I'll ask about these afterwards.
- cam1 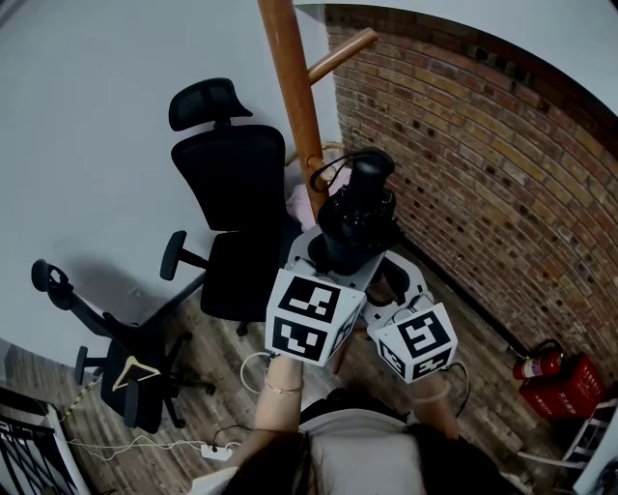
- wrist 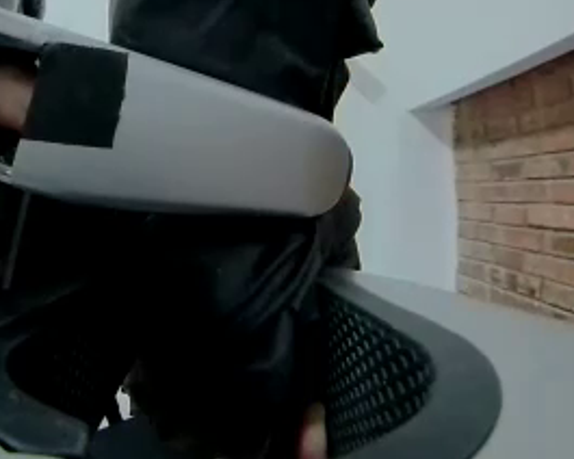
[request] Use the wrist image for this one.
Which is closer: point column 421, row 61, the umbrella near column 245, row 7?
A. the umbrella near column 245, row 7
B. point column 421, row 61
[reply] A
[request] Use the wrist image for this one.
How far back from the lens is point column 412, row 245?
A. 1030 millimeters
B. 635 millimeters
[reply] A
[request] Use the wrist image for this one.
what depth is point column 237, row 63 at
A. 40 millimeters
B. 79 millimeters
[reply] B
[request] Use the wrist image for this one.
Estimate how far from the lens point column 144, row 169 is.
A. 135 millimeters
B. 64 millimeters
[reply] B
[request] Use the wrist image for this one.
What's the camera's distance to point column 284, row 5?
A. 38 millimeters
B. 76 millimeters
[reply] B
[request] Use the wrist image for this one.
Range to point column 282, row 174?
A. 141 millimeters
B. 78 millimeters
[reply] B
